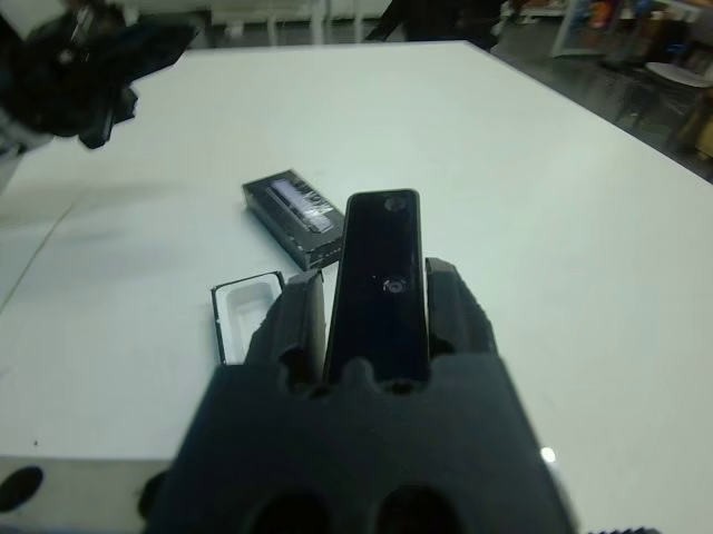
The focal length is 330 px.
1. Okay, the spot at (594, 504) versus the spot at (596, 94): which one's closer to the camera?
spot at (594, 504)
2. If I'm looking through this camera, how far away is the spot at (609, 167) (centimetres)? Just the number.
41.5
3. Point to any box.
(245, 315)
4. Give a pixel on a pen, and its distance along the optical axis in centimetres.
not found
